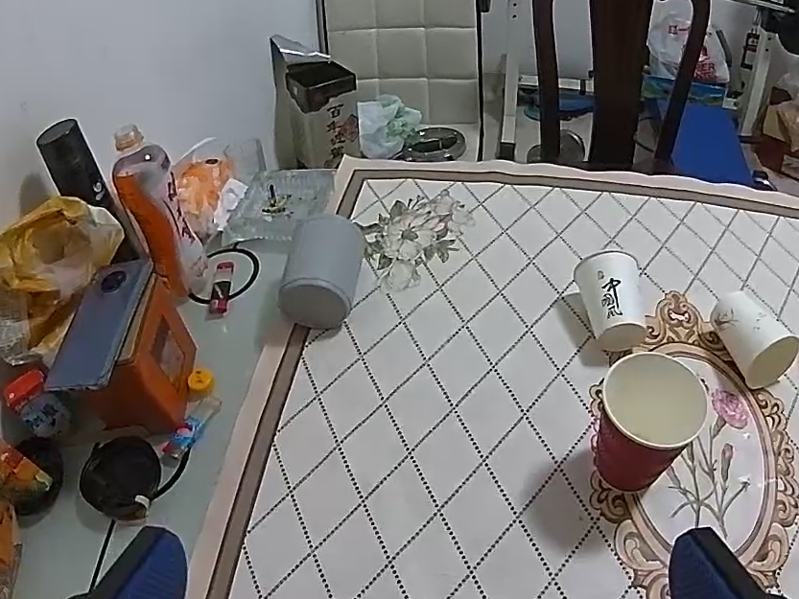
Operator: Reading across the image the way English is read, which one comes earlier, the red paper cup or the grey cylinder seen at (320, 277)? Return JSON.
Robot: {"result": "the grey cylinder"}
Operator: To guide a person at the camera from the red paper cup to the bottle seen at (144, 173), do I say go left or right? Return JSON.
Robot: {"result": "left"}
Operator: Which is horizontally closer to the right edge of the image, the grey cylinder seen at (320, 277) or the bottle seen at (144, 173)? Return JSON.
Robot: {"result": "the grey cylinder"}
